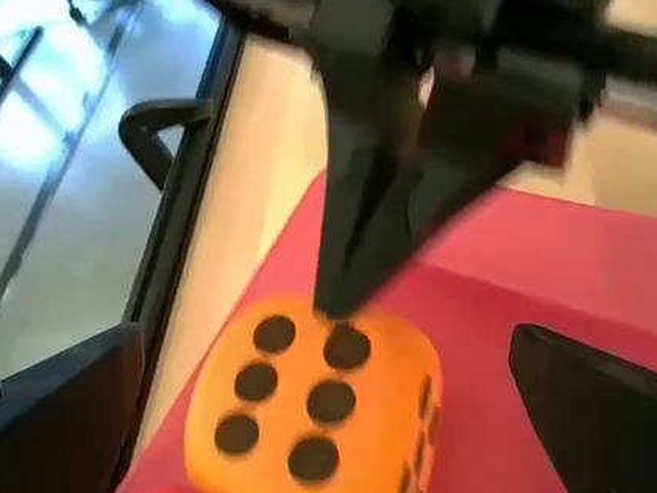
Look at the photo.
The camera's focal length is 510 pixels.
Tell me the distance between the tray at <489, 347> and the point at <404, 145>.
135 mm
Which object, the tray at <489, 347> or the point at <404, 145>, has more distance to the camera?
the tray at <489, 347>
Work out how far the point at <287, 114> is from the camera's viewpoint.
387 mm
